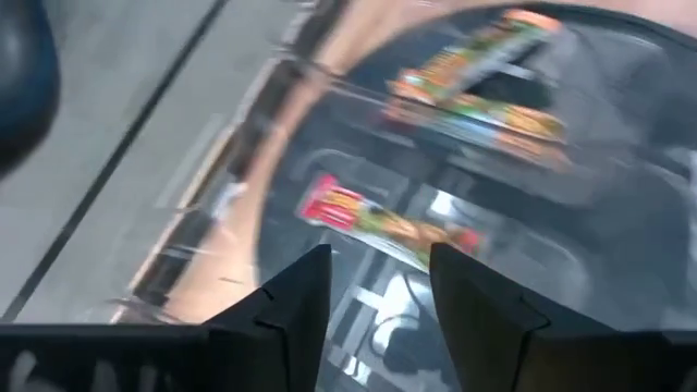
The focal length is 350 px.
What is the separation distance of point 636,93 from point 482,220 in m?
0.15

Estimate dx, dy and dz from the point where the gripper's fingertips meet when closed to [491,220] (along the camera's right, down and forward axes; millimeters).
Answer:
(90, -4, 141)

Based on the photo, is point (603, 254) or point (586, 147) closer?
point (603, 254)

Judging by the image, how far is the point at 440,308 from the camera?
0.10 meters

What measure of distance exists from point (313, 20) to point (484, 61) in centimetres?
17.6

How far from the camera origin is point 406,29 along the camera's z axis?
1.085 feet

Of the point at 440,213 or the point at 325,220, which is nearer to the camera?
the point at 440,213

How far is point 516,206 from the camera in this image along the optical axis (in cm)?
24.9

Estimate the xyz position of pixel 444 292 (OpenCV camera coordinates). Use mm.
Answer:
(24, 24, 92)

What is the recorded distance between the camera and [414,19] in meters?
0.33

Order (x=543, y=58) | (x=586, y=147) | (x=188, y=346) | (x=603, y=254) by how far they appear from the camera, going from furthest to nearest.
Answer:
(x=543, y=58), (x=586, y=147), (x=603, y=254), (x=188, y=346)

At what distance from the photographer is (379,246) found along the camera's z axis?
0.27 m

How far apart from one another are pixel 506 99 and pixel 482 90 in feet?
0.06

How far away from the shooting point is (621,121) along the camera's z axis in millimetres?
249

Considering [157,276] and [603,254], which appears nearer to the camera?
[603,254]

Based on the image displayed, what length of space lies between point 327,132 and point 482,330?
0.865 ft

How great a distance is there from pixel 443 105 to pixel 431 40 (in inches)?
3.19

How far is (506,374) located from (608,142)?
24.9cm

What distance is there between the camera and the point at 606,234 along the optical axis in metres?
0.23

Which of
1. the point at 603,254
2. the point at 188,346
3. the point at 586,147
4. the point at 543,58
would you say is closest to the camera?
the point at 188,346

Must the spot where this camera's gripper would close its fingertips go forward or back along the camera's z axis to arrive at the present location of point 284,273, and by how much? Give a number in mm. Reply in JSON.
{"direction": "back", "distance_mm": 27}

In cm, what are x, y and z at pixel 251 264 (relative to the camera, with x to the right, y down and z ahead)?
(-8.3, 5.4, 29.4)

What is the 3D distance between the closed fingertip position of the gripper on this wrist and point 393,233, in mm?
159

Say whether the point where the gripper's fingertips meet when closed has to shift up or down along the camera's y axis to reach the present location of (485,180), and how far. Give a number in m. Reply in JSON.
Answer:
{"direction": "up", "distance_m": 0.033}

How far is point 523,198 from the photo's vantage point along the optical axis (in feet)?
0.82

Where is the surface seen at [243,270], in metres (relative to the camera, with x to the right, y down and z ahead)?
(-0.089, 0.059, 0.293)

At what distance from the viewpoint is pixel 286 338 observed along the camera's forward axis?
0.06m
